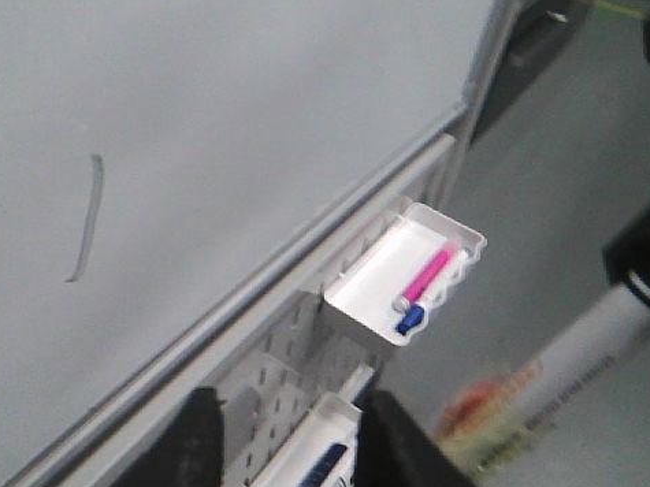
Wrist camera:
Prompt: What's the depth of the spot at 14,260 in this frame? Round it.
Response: 9 inches

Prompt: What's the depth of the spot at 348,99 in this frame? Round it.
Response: 17 inches

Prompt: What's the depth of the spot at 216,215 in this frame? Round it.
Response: 13 inches

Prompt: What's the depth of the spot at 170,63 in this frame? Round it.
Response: 10 inches

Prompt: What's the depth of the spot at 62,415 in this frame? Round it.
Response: 12 inches

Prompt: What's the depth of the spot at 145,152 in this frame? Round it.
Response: 10 inches

